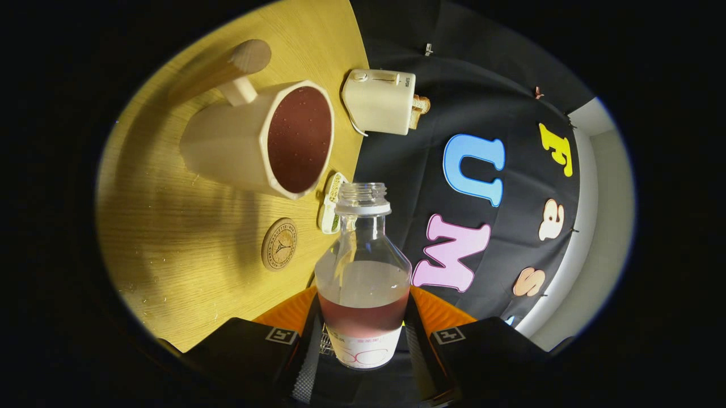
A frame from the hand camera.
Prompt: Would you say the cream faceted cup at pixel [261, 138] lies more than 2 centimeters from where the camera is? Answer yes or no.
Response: Yes

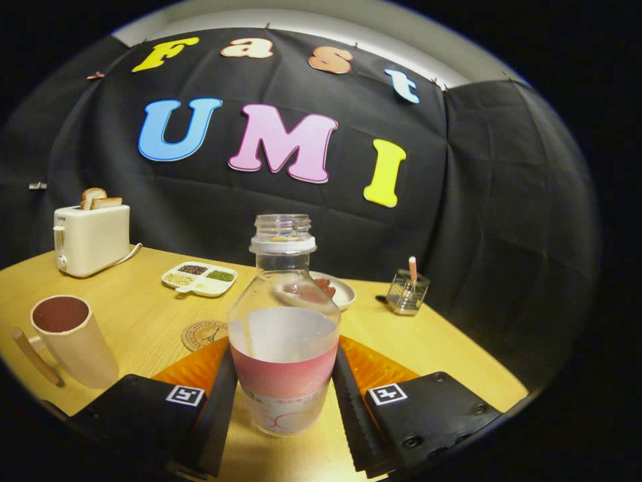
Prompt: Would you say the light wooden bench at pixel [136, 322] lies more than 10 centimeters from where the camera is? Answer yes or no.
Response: Yes

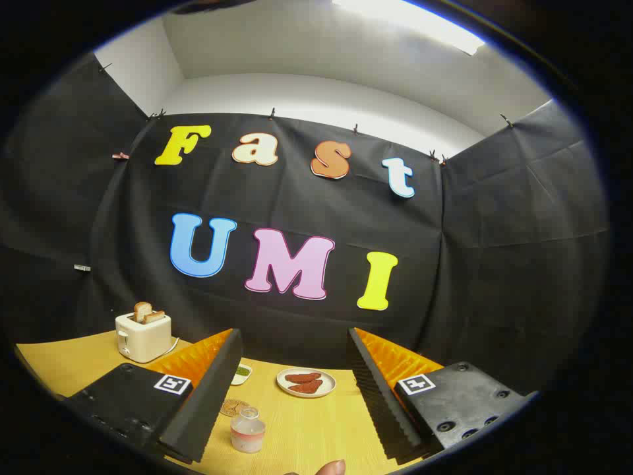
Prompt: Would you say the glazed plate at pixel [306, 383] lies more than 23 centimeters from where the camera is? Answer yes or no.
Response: Yes

